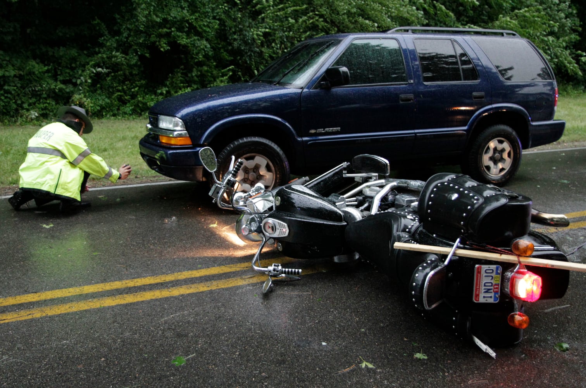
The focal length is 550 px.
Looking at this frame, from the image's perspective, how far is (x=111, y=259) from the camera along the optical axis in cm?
466

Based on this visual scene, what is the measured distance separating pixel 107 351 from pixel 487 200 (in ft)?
7.56

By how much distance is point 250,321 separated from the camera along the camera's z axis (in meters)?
3.59

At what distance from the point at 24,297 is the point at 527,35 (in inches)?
766

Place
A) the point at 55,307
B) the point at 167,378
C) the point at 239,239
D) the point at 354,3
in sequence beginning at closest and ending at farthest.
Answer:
the point at 167,378 < the point at 55,307 < the point at 239,239 < the point at 354,3

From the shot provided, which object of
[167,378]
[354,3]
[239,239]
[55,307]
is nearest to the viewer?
[167,378]

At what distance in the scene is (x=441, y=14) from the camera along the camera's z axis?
701 inches

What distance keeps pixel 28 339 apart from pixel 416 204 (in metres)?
2.63

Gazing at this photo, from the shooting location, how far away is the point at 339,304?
12.6 feet

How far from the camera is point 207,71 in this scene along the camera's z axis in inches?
637

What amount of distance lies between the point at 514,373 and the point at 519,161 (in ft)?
16.3

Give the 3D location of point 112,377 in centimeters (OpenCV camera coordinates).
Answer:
(-97, 98, 297)

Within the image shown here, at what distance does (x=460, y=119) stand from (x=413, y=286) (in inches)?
178

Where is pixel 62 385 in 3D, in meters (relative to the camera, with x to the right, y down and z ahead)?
(-1.21, 1.00, 2.89)

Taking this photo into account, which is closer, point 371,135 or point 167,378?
point 167,378

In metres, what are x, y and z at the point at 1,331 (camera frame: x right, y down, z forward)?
(-1.82, 0.86, 3.44)

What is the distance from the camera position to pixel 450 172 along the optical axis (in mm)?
8719

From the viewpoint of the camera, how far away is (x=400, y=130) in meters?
6.68

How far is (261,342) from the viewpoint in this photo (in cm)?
334

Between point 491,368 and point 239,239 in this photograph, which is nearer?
point 491,368

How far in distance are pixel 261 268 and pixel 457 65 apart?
424cm

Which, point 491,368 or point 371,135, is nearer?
point 491,368

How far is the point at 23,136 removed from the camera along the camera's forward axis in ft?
37.4
